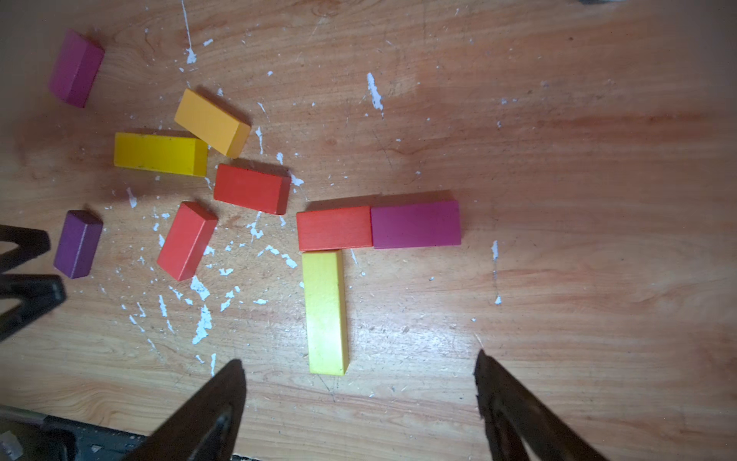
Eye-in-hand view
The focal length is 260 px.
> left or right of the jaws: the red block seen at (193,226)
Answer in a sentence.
From the hand's current position, the red block seen at (193,226) is to the left.
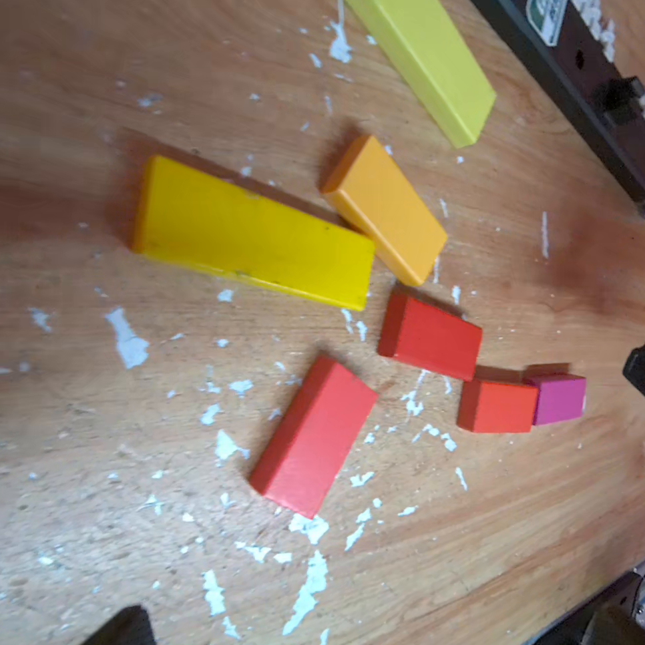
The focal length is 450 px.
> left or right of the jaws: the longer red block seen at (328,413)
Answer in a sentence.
From the hand's current position, the longer red block seen at (328,413) is to the left.
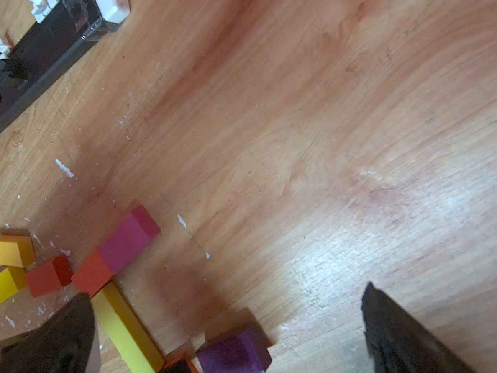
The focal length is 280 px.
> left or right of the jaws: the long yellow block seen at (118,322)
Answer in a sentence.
From the hand's current position, the long yellow block seen at (118,322) is to the left.
